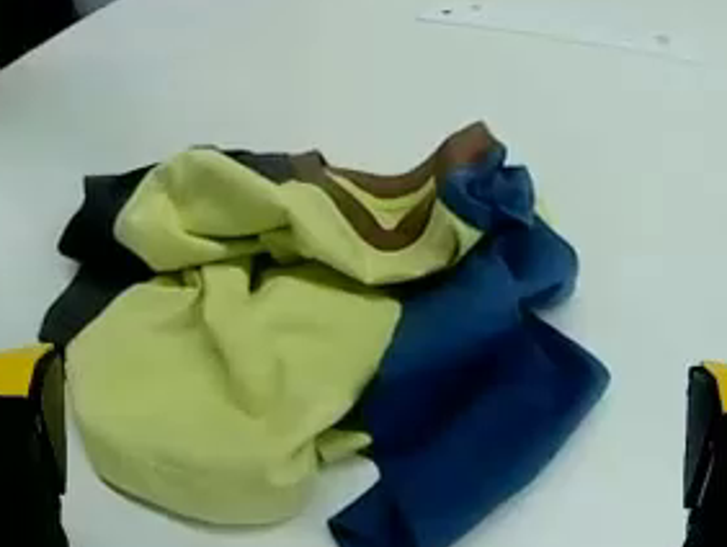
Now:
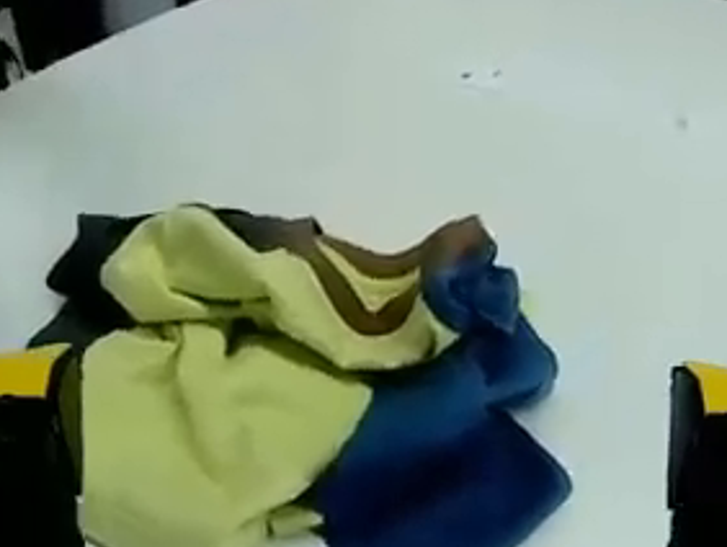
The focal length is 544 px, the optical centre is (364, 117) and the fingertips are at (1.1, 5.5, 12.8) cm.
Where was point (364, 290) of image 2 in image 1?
[378, 210]
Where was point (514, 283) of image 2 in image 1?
[528, 180]
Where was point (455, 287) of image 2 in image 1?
[471, 188]
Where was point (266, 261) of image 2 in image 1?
[282, 190]
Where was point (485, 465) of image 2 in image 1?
[521, 364]
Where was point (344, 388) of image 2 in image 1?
[372, 305]
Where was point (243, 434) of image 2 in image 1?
[278, 366]
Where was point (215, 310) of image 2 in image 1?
[234, 248]
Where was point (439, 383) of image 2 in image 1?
[468, 283]
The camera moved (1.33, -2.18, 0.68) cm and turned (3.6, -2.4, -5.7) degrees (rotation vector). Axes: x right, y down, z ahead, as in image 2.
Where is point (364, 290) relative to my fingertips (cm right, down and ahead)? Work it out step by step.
In image 1: (378, 210)
Lens distortion: too large to triangulate
Estimated depth ≈ 27.6 cm
Right of the camera ≈ 0.0 cm
Down from the camera ≈ 9.1 cm
Offset = (right, down, depth) - fingertips = (0.0, 9.1, 27.6) - (1.1, 5.5, 12.8) = (-1.1, 3.6, 14.8) cm
Between the fingers? no
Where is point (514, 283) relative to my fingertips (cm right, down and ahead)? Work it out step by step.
In image 1: (528, 180)
Lens distortion: too large to triangulate
Estimated depth ≈ 21.9 cm
Right of the camera ≈ 6.5 cm
Down from the camera ≈ 7.1 cm
Offset = (right, down, depth) - fingertips = (6.5, 7.1, 21.9) - (1.1, 5.5, 12.8) = (5.4, 1.6, 9.1) cm
Between the fingers? no
